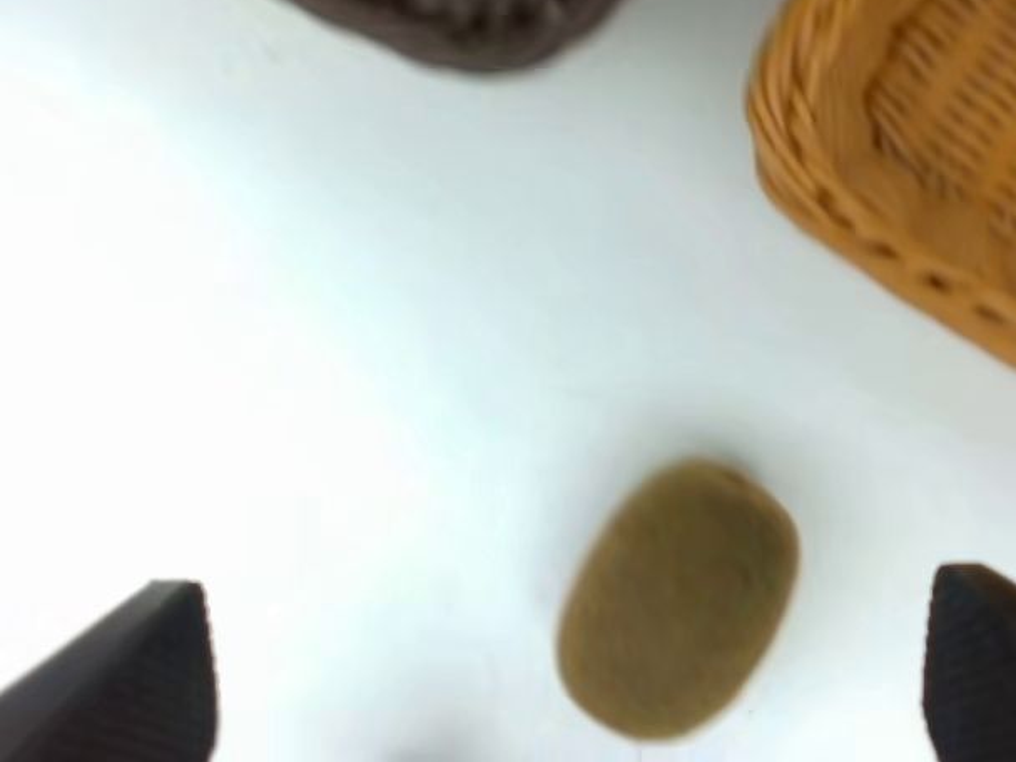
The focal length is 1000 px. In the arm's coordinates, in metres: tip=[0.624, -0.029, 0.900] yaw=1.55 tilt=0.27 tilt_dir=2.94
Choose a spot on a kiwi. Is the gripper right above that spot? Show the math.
Kiwi: pixel (677, 597)
Spot straight below the gripper: (512, 392)
Offset right in the image ≈ 0.043 m
Offset up in the image ≈ -0.051 m
Image right, in the arm's axes = (cos(yaw), sin(yaw)) = (cos(1.55), sin(1.55)) = (0.021, 1.000)
Image up, in the arm's axes = (-sin(yaw), cos(yaw)) = (-1.000, 0.021)
Move = offset right × image right + offset up × image up = 0.043 × (0.021, 1.000) + (-0.051) × (-1.000, 0.021) = (0.052, 0.042) m
Goal = tip + move = (0.624, -0.029) + (0.052, 0.042) = (0.676, 0.013) m
Distance to move = √(0.052² + 0.042²) = 0.067 m
Lined up (within 0.02 m)? 0.067 ≥ 0.02, so no
